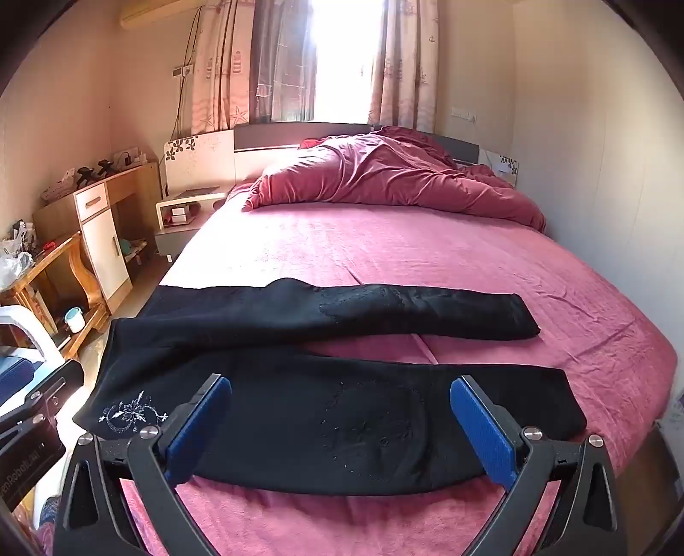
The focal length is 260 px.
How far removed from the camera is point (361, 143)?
3.787 ft

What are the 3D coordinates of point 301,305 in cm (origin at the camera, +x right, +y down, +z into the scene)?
(-6.2, 1.0, 43.0)

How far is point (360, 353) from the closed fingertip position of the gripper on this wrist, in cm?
25.9

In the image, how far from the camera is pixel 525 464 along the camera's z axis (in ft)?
0.162

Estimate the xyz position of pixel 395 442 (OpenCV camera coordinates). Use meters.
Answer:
(0.066, 0.169, 0.272)

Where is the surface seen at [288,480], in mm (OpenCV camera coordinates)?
(-54, 194, 229)

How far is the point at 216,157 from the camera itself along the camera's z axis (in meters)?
1.478

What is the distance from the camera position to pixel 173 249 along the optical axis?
1.490 meters

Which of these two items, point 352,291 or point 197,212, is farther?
point 197,212

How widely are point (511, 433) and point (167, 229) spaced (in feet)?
6.288

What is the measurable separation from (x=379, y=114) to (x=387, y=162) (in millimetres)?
758

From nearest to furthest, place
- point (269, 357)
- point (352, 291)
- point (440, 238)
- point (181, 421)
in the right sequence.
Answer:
point (181, 421) → point (269, 357) → point (352, 291) → point (440, 238)

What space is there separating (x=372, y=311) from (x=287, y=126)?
5.297 feet

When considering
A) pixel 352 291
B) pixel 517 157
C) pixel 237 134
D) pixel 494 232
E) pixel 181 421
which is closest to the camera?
pixel 181 421

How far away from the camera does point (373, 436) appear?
0.916ft

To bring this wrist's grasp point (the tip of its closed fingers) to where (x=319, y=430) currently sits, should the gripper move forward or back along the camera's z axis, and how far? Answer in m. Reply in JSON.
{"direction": "forward", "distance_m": 0.153}

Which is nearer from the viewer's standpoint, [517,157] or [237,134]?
[237,134]

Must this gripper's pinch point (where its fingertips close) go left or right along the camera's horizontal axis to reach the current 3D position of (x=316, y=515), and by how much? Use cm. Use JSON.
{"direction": "left", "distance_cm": 2.5}

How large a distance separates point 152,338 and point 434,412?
44.2 centimetres

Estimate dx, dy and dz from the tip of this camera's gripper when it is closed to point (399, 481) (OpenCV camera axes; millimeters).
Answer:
(65, 163, 102)

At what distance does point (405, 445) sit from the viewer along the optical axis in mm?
268

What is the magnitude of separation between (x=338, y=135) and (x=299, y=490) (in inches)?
72.52

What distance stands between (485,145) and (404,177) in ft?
4.858

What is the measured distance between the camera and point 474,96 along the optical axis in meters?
1.520

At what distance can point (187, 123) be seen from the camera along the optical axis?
54.73 inches

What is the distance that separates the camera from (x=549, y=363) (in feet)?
1.191

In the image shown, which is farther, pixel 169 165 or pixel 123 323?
pixel 169 165
